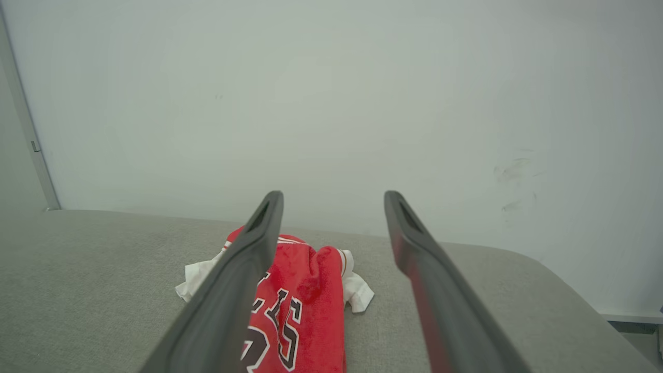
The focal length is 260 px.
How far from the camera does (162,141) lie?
2.266ft

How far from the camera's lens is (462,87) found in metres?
0.567

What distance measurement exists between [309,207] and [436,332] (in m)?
0.641

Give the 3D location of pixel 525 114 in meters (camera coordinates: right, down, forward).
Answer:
(0.452, -0.161, 0.568)

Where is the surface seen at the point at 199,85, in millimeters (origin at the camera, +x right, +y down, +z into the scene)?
(-332, -250, 633)

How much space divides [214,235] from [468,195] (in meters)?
0.594

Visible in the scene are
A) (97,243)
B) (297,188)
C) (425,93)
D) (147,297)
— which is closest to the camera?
(147,297)

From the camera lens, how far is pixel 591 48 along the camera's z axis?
0.514 m

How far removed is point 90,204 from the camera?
2.594 feet

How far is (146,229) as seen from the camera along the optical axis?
0.474 meters

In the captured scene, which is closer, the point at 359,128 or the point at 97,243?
the point at 97,243

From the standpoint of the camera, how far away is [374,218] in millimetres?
682

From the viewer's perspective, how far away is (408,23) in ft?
1.776

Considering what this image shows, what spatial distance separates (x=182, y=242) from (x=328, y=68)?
0.474m

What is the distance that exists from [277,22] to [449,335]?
670 millimetres

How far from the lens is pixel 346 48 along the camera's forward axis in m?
0.570

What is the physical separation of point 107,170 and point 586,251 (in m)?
1.382

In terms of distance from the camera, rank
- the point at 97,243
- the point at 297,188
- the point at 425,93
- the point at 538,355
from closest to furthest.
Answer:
1. the point at 538,355
2. the point at 97,243
3. the point at 425,93
4. the point at 297,188

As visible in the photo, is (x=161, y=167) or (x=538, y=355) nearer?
(x=538, y=355)

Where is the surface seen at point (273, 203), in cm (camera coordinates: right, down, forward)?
(-2.2, 0.8, 10.0)

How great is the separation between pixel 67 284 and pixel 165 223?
20.1cm

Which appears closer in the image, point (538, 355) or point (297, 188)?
point (538, 355)

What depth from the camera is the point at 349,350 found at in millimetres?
256
